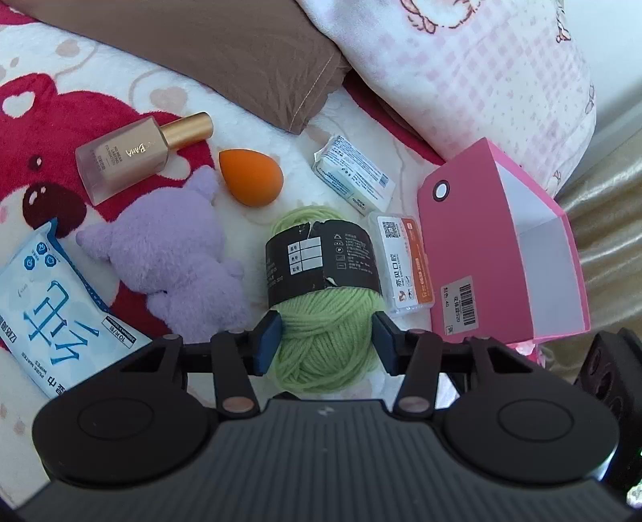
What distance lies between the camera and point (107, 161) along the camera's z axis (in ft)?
0.487

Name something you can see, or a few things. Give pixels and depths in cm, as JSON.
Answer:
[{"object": "foundation bottle", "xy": [120, 165], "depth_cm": 15.4}, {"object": "open pink box", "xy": [473, 241], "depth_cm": 25.4}, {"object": "green yarn ball", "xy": [325, 317], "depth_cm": 14.9}]

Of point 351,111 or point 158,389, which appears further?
point 351,111

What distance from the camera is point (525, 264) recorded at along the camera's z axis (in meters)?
0.443

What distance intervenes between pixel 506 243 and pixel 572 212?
627mm

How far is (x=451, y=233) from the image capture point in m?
0.281

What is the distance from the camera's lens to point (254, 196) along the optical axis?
8.34 inches

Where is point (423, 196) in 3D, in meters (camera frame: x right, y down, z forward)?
(0.114, -0.057, 0.329)

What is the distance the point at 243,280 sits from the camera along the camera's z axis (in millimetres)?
202

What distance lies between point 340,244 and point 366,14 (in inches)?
8.23

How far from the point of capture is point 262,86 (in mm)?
234

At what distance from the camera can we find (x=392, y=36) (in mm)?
218

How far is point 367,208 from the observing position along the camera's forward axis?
0.905ft

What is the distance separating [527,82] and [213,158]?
430mm

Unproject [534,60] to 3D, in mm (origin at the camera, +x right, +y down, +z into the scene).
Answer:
(305, -270, 290)

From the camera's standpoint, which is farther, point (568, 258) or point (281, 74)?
point (568, 258)

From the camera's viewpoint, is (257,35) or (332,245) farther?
(257,35)

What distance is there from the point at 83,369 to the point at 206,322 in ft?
0.266
